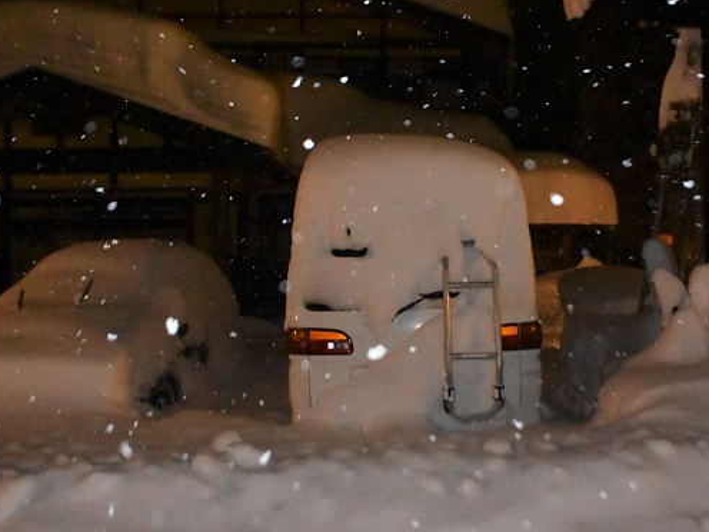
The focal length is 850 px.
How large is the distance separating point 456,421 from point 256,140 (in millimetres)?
9495

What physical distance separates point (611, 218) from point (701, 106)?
6283 millimetres

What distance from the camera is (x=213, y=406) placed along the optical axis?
7864 mm

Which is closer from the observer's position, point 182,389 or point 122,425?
point 122,425

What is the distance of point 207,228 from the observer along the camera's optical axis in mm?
17912

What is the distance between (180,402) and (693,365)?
4.37 meters

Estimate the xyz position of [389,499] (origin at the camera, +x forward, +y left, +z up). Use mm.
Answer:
(3726, -154, -1020)

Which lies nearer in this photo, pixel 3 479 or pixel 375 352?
pixel 3 479

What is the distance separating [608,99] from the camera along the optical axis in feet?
63.7

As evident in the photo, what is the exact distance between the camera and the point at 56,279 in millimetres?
8195

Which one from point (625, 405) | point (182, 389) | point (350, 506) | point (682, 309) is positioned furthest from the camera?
point (182, 389)

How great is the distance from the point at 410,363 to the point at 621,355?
308cm

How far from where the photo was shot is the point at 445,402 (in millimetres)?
5326

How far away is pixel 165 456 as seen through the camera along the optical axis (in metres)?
4.45

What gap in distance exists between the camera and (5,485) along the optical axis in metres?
3.94

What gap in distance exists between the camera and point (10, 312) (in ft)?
25.1

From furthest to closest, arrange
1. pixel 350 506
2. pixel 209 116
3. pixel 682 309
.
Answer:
1. pixel 209 116
2. pixel 682 309
3. pixel 350 506

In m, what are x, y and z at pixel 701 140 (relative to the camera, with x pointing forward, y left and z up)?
(8.87, -3.69, 1.33)

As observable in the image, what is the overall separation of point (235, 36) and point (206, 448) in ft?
48.4

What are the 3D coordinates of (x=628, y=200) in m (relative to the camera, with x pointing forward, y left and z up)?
(19.47, -6.37, 1.51)

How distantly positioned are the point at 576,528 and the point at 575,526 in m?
0.01

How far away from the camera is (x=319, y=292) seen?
5.56 m

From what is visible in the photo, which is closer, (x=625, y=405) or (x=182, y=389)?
(x=625, y=405)
